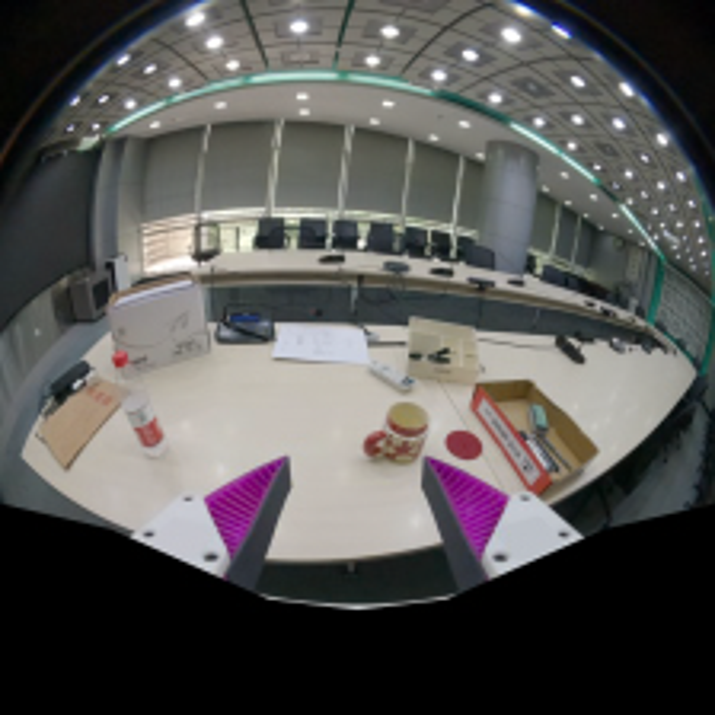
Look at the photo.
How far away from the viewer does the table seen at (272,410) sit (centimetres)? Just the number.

61.4

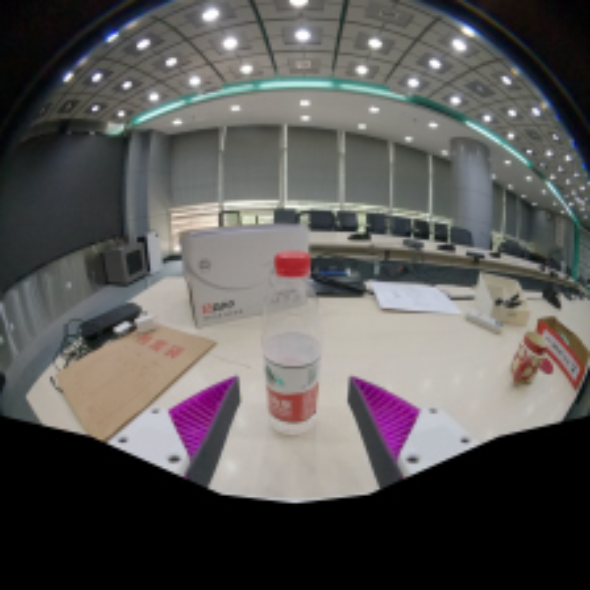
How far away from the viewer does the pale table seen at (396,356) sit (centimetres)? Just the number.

42.2

